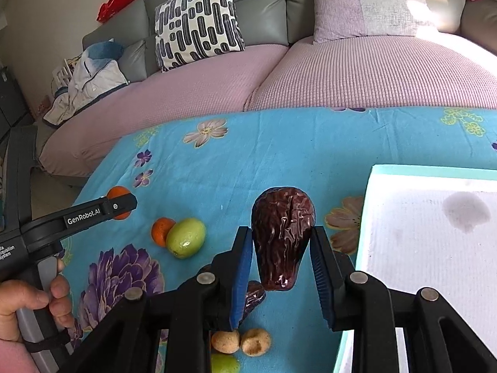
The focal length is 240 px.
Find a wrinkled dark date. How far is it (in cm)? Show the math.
Position in the image: (283, 212)
Edges: (283, 187), (283, 290)
Apparent span = 290 - 187 = 103 px
True span ≈ 5.3 cm
Depth = focal length × true span / apparent span = 240 × 5.3 / 103 = 12.3 cm
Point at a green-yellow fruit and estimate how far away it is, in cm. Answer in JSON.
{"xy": [185, 238], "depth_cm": 23.7}
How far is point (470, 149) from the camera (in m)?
0.247
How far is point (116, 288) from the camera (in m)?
0.223
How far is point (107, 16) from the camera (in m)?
1.056
